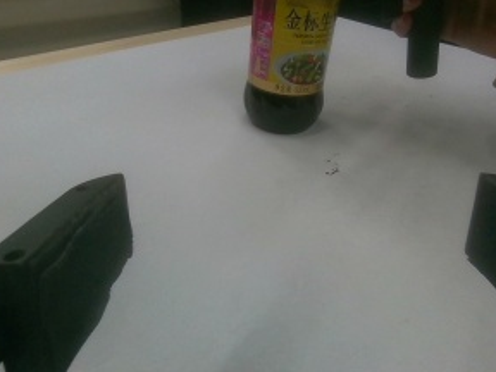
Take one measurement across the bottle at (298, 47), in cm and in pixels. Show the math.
Actual size ≈ 5.4 cm
Opposite edges: (252, 43), (328, 50)
Apparent size = sqrt((328 - 252)^2 + (50 - 43)^2) = 76 px
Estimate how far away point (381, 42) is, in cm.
54.8
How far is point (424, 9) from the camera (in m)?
0.270
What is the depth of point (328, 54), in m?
0.274
